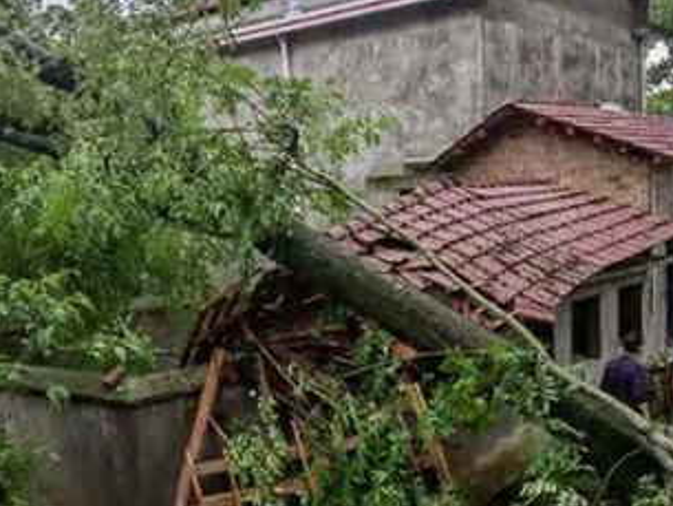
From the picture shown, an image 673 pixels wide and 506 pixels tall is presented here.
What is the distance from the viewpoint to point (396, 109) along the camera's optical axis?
44.7 feet

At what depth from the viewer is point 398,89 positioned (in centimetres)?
1349

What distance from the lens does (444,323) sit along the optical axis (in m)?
7.04

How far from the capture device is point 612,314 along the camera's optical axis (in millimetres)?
10879

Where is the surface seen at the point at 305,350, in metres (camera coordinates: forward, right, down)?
(7.65, -0.25, 0.81)

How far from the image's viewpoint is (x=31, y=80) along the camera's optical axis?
6.97m

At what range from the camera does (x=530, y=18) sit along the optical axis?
44.5 ft

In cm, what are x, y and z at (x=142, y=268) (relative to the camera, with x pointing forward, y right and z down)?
(688, -142, 12)

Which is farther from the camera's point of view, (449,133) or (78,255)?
(449,133)

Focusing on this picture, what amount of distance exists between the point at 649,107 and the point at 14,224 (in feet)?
55.0

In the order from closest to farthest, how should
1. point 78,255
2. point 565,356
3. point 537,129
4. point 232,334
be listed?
point 78,255, point 232,334, point 565,356, point 537,129

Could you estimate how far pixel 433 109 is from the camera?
1328 centimetres

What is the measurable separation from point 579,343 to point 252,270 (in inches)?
188

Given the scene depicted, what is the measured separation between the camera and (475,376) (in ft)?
20.9

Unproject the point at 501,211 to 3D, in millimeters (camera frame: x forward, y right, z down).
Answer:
(10189, 1865, -472)

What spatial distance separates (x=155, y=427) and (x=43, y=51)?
9.74 feet

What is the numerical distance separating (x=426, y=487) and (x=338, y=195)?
8.16 feet

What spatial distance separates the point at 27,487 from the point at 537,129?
8454mm

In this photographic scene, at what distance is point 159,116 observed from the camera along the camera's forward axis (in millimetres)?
6686

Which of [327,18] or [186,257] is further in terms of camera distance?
[327,18]

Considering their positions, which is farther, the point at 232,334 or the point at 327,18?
the point at 327,18

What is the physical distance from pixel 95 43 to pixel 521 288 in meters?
4.13

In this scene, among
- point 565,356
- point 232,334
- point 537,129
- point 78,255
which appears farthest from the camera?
point 537,129
